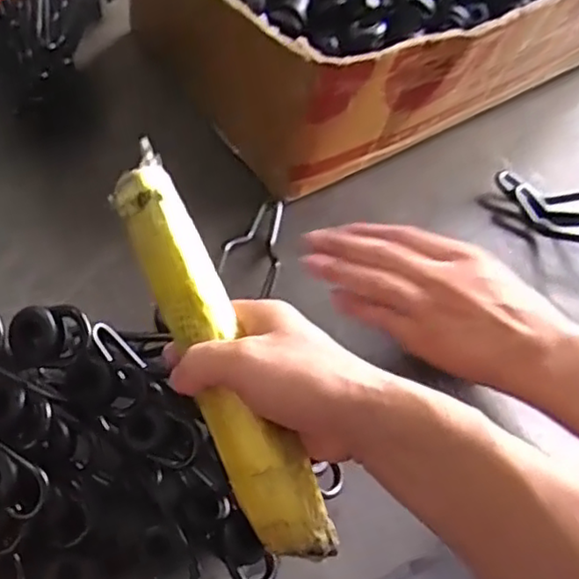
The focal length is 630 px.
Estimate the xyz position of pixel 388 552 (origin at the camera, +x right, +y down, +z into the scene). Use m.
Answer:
(0.065, 0.180, 0.426)

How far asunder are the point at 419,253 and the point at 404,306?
38mm

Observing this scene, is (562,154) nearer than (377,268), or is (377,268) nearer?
(377,268)

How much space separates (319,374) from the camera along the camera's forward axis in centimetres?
31.5

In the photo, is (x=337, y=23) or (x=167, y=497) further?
(x=337, y=23)

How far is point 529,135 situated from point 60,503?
1.889 ft

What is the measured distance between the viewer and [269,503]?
0.335 metres

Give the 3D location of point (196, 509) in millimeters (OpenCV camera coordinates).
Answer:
(-61, 145, 394)

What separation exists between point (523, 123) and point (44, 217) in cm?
47.0

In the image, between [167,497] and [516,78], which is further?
[516,78]

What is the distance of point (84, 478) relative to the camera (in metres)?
0.366

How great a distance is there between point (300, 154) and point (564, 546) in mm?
364

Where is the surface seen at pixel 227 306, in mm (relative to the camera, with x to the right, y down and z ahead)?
(-38, 12, 365)

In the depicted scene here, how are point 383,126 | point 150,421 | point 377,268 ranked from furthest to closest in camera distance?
point 383,126, point 377,268, point 150,421

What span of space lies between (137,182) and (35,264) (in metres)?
0.201

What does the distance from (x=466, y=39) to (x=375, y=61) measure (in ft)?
0.250

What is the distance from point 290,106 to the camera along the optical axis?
0.536m

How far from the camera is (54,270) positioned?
52.0 centimetres

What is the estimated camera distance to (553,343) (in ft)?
1.550

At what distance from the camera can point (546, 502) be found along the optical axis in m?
0.292

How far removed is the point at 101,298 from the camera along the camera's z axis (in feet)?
1.647

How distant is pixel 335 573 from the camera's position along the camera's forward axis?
41.1 centimetres

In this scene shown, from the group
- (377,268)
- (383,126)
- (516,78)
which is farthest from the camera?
(516,78)
